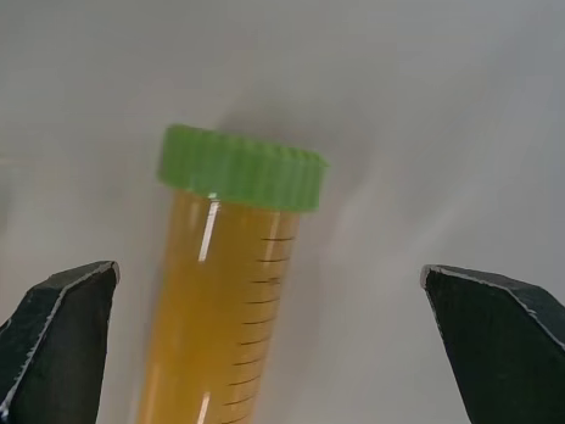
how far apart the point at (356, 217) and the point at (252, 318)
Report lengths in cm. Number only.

3.8

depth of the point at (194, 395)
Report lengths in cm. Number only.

11.5

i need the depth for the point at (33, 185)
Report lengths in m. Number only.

0.121

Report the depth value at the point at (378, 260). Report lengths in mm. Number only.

129

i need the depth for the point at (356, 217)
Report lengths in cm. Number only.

12.8

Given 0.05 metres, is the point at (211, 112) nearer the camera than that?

no

